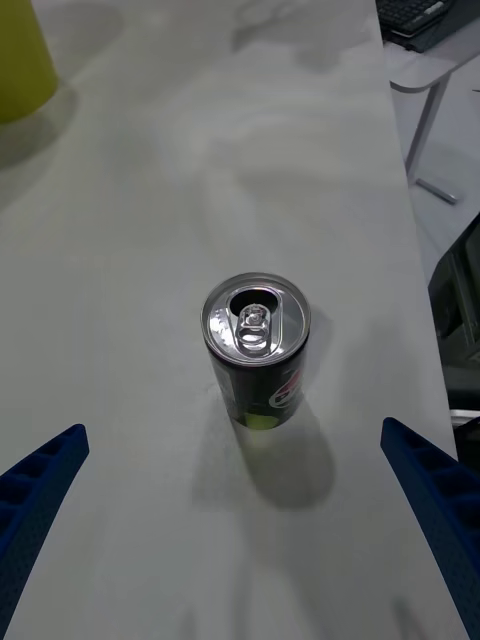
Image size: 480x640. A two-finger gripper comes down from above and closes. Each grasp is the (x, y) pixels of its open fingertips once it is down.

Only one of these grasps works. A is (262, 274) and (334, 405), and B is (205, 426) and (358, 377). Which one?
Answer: A

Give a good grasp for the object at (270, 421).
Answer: [[189, 351], [325, 339]]

